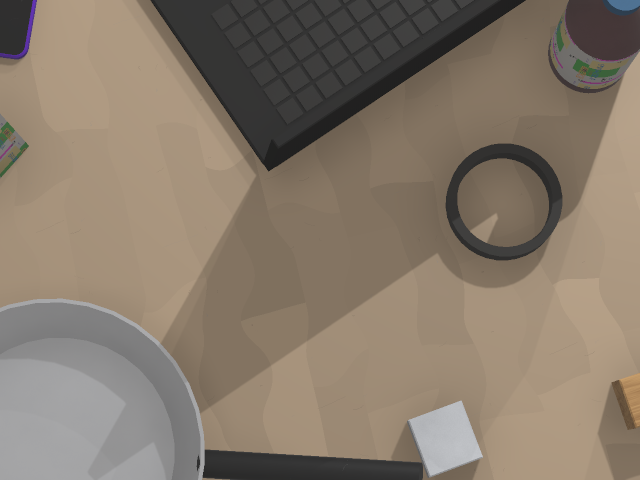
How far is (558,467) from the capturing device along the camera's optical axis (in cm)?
135.4

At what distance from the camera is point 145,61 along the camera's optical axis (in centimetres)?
140.4

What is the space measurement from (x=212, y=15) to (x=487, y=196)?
0.268 m

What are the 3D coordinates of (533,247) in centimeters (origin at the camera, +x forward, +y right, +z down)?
(135.5, 16.9, 0.6)

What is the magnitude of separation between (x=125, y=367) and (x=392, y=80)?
31.6 cm

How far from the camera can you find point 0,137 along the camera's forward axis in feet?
4.314

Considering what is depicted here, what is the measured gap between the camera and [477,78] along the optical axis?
1400 mm

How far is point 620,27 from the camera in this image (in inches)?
49.21

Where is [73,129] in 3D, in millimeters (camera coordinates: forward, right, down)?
(1397, -201, -90)

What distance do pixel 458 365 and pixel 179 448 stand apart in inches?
9.09

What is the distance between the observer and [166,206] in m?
1.387

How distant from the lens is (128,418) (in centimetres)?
135.9

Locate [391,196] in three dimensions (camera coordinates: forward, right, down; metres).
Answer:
(1.387, 0.058, -0.035)

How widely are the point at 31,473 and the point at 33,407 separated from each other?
0.171 feet

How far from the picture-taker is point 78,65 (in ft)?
4.608

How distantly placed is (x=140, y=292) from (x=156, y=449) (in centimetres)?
12.6

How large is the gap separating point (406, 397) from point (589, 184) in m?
0.228

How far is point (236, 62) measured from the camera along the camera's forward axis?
54.78 inches
